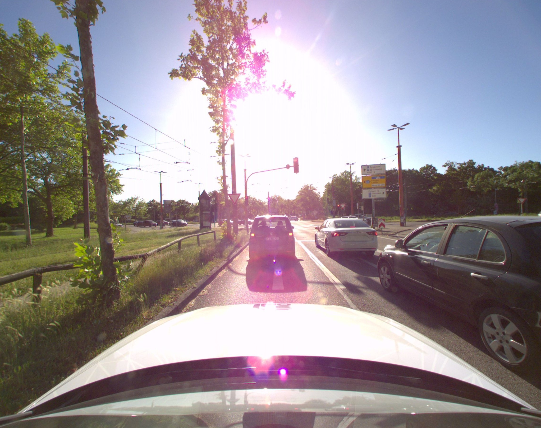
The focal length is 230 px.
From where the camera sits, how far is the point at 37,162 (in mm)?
23487

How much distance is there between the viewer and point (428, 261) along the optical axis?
11.2ft

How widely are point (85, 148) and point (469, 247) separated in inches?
234

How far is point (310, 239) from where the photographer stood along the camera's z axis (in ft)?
50.9

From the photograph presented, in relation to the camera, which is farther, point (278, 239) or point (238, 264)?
point (278, 239)

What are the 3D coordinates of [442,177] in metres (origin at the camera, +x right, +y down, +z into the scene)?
(46.28, -9.58, 62.56)

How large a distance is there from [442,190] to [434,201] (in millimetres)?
3515

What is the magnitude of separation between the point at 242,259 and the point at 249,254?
31 cm

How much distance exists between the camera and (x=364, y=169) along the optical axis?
22353 millimetres

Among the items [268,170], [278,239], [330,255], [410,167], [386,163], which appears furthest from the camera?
[410,167]

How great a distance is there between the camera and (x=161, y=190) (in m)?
51.3

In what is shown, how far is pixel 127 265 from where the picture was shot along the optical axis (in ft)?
12.7

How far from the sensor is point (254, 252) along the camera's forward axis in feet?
26.4

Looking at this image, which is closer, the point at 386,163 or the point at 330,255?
the point at 330,255

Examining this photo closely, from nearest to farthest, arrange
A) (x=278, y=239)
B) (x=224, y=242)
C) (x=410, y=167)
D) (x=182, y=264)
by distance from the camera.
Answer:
(x=182, y=264) → (x=278, y=239) → (x=224, y=242) → (x=410, y=167)

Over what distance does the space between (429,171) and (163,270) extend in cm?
7769

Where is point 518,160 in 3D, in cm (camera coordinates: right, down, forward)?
(3456, -729, 3245)

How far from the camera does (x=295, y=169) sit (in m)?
17.0

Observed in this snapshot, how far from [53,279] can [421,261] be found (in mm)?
7918

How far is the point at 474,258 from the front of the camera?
314cm

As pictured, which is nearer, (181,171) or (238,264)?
(238,264)

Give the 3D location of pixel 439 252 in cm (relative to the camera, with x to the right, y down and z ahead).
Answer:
(246, 56, 337)

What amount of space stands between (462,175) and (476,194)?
5.74 m
